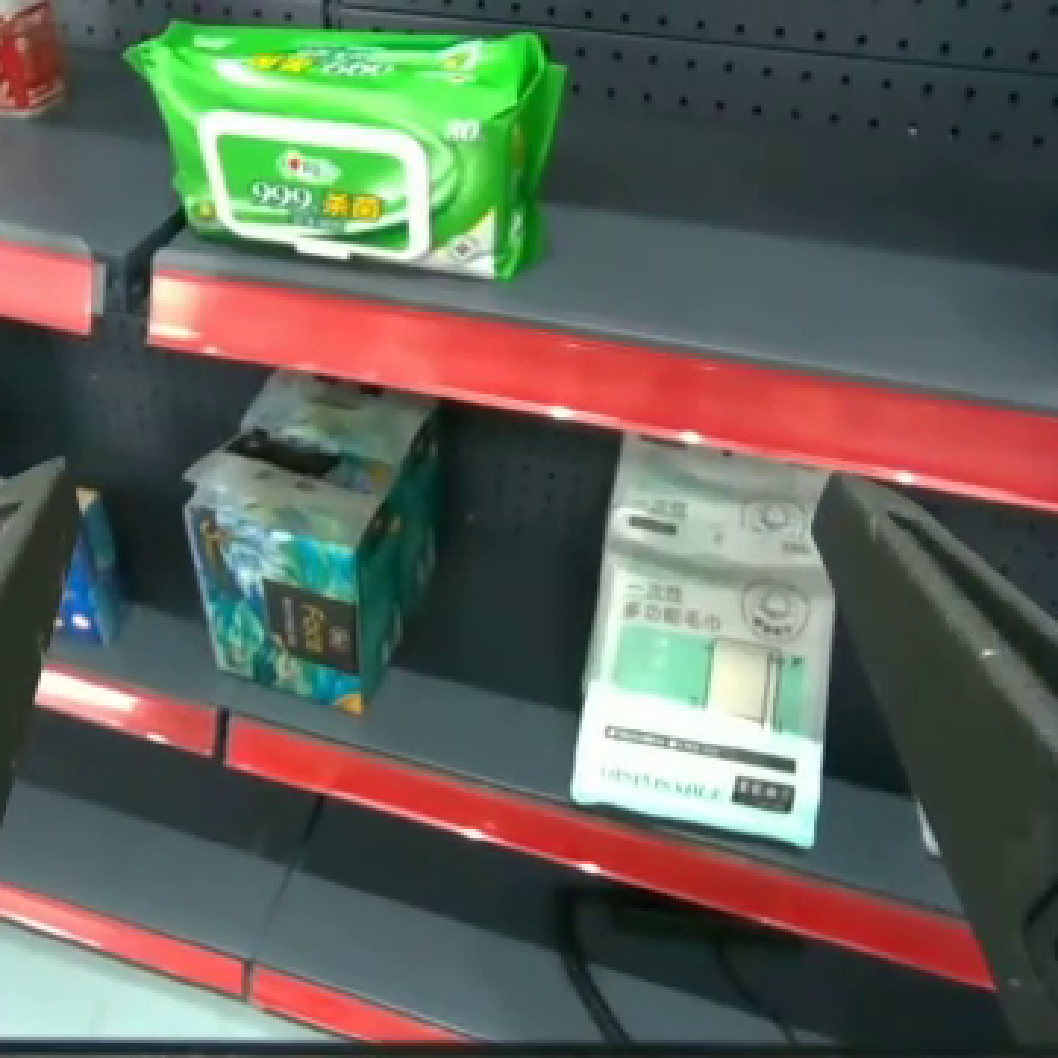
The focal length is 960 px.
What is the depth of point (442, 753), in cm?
73.9
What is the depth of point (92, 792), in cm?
108.6
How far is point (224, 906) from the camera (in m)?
1.00
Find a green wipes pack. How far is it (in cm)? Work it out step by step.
Location: (360, 136)
Edge pixels: (171, 144), (544, 156)
Size in pixels = sqrt((544 - 171)**2 + (156 - 144)**2) = 373 px
Physical size ~ 18.3 cm
Distance = focal length * physical size / size in pixels = 960 * 18.3 / 373 = 47.1 cm
